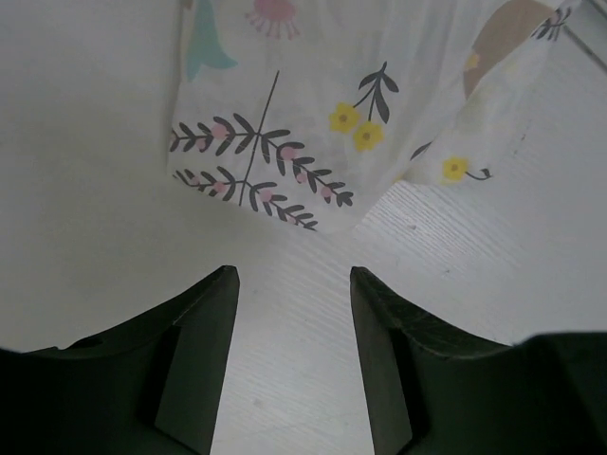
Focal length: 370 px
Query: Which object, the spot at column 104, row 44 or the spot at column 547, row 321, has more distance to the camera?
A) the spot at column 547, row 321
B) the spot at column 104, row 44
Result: A
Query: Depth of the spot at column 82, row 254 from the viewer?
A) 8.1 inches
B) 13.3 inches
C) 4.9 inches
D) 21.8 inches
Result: A
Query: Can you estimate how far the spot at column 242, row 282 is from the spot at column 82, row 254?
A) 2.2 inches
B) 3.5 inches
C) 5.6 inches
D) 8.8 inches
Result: B
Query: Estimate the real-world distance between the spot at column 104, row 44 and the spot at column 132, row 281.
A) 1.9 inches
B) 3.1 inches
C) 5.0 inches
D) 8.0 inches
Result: C
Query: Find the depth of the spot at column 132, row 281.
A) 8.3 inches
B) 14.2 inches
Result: A
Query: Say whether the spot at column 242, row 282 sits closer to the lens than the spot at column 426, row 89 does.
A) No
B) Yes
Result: A
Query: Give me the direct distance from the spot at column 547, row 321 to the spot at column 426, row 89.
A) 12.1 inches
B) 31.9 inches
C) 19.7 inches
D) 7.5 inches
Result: D
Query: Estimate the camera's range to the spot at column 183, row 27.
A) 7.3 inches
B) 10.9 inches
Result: A
